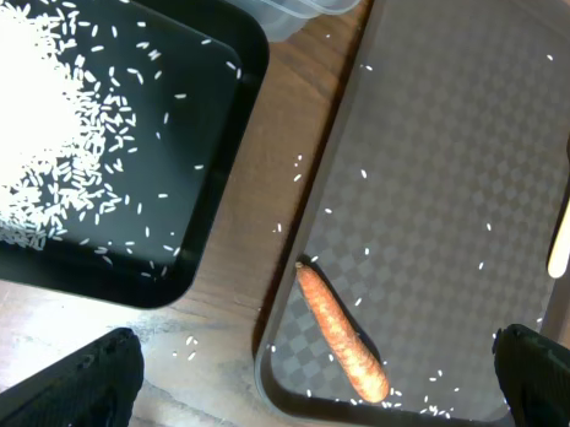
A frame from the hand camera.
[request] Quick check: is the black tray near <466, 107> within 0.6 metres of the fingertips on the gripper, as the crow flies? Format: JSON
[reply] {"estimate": true}
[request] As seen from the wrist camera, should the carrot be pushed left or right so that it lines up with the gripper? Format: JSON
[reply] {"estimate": "left"}
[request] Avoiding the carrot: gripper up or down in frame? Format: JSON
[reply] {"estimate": "up"}
